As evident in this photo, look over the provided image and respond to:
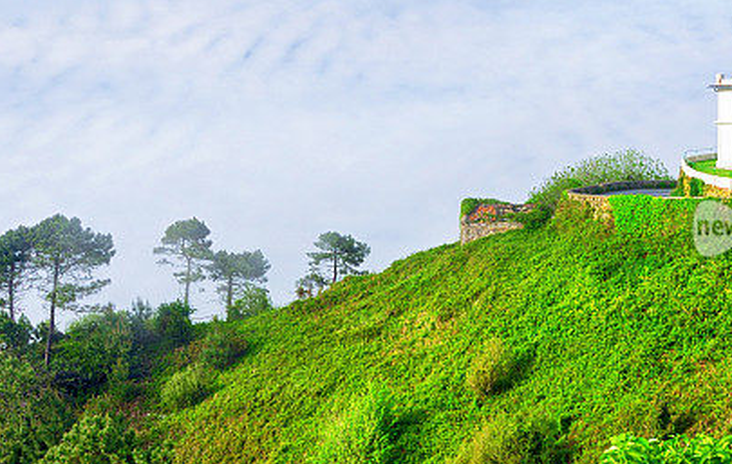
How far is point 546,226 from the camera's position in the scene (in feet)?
95.0

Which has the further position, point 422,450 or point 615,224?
point 615,224

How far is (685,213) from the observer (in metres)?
23.1

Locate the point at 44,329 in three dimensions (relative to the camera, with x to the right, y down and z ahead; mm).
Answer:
(-13668, 4162, 35130)

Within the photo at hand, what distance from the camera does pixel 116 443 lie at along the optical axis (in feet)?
56.6

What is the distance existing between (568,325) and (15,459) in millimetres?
17378

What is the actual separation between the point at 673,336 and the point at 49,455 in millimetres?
14136

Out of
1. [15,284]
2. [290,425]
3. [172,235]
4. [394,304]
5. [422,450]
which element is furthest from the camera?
[172,235]

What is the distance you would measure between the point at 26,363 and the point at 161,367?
17.0 ft

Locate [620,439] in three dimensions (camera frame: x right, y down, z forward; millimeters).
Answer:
(1709, 1396, 5525)

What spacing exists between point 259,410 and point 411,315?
5.68m

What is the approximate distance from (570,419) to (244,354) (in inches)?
592

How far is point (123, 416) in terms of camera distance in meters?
28.5

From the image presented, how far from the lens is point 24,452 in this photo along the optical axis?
25500mm

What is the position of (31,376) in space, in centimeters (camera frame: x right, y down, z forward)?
(-1123, 487, 2778)

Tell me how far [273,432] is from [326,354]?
400 cm

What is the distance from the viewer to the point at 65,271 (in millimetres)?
35112

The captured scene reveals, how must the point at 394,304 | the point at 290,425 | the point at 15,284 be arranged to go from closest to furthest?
1. the point at 290,425
2. the point at 394,304
3. the point at 15,284

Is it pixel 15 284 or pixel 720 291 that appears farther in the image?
pixel 15 284

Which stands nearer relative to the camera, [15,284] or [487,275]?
[487,275]

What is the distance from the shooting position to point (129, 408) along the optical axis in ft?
96.6

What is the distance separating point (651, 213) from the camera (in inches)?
948

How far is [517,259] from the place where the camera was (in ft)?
89.1
